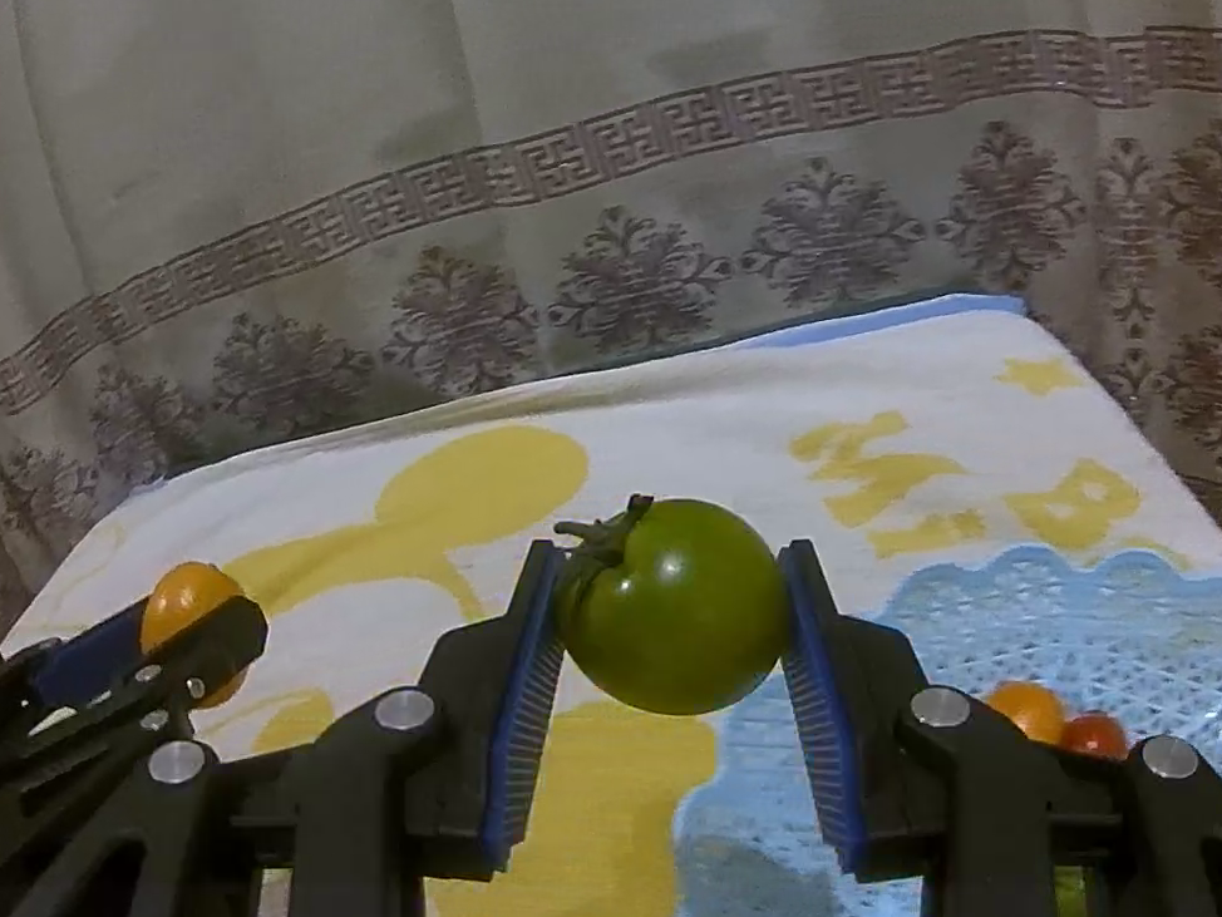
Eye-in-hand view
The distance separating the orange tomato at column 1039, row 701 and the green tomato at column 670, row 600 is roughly 18 cm.
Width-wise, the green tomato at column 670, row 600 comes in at 3 cm.
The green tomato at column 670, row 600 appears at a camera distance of 10 cm.
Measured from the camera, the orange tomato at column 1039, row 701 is 21 cm away.
